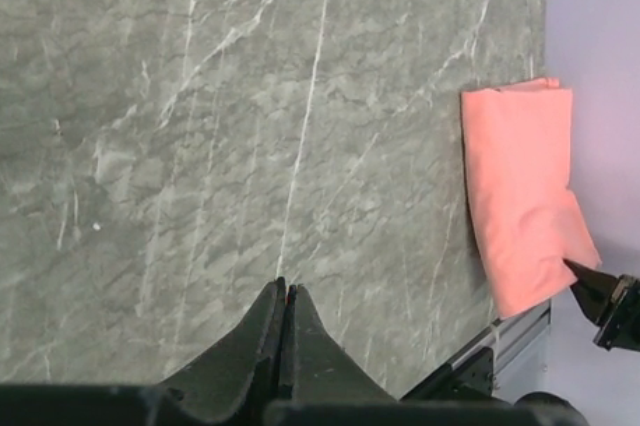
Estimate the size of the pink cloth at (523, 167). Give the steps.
True span: about 23.1 cm
Endpoints: (510, 85), (545, 300)
Span in pixels = sqrt((545 - 510)^2 + (300 - 85)^2) = 218 px
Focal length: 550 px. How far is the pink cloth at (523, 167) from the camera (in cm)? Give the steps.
Depth = focal length * true span / span in pixels = 550 * 23.1 / 218 = 58.3 cm
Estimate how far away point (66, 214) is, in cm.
28.1
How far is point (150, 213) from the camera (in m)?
0.315
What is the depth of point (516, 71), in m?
0.620
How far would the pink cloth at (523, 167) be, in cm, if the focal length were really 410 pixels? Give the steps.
Depth = focal length * true span / span in pixels = 410 * 23.1 / 218 = 43.4 cm
